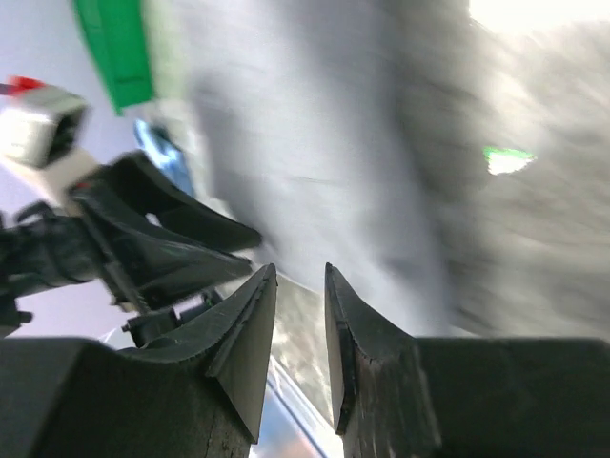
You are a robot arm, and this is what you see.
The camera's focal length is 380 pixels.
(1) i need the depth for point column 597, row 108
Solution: 99 millimetres from the camera.
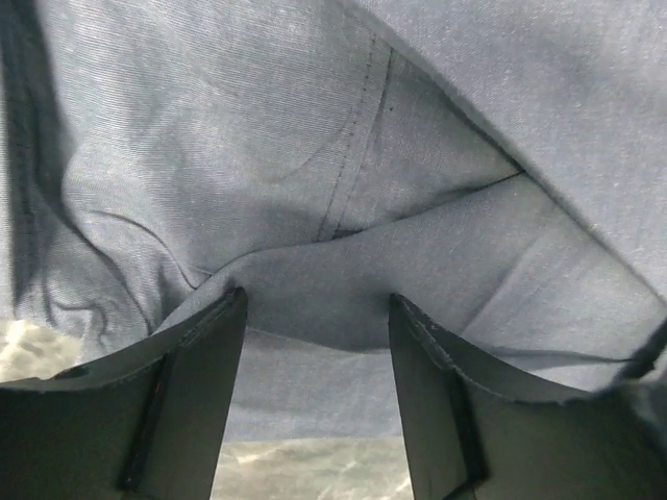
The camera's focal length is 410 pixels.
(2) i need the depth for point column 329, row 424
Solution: 188 millimetres from the camera.
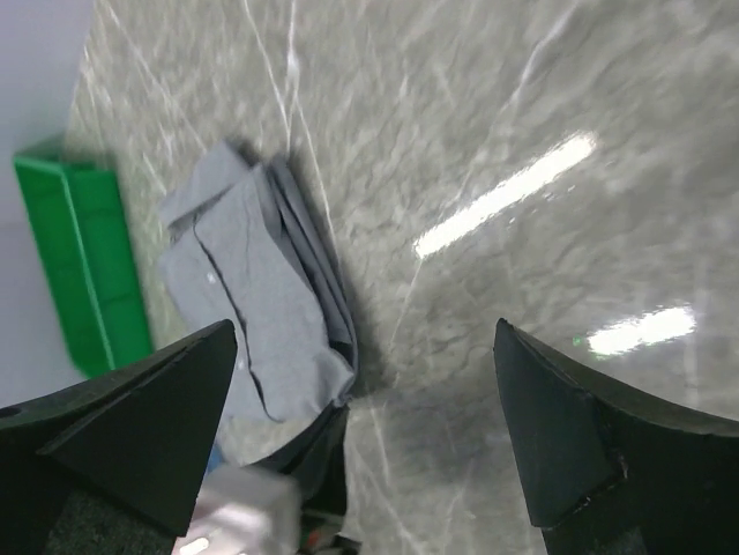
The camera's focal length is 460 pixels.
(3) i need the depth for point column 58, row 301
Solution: 771 millimetres from the camera.
